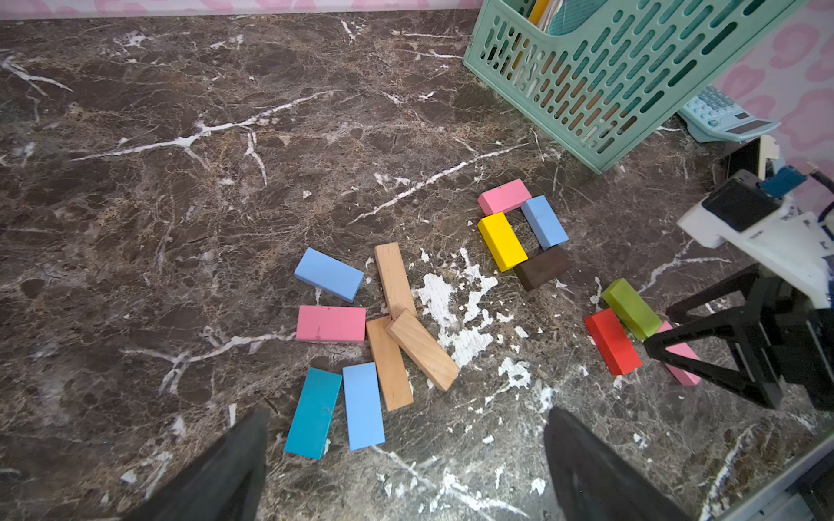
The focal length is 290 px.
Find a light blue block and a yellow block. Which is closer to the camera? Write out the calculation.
Light blue block: pixel (319, 270), depth ≈ 28.2 cm
Yellow block: pixel (496, 230), depth ≈ 33.0 cm
Depths: 28.2 < 33.0
Answer: light blue block
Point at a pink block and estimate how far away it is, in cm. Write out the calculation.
Location: (325, 322)
Edge pixels: (297, 323), (364, 325)
Apparent size = √((364 - 297)² + (325 - 323)²) = 67 px
Actual size ≈ 6.0 cm
Depth = focal length · actual size / apparent size = 290 · 6.0 / 67 = 26.0 cm
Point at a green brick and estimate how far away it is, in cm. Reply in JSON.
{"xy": [627, 302], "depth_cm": 31.3}
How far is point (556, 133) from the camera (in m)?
0.417
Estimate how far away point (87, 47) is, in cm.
34.4
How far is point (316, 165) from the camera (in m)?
0.339
